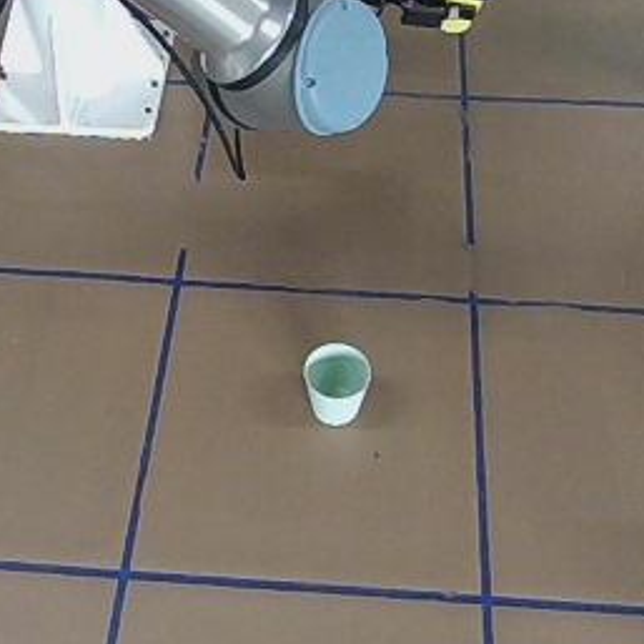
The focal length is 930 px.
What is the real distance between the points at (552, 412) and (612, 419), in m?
0.072
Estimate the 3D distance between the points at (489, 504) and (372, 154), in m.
0.578
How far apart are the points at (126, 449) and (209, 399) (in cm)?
11.8
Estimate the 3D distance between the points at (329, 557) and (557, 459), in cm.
29.9
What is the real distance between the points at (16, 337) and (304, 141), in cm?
51.9
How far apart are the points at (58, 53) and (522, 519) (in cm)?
91.0
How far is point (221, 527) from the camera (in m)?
1.054
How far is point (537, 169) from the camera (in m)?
1.380
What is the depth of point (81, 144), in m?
1.402
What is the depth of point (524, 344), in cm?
119.6
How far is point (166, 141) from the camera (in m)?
1.404
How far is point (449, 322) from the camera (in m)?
1.218
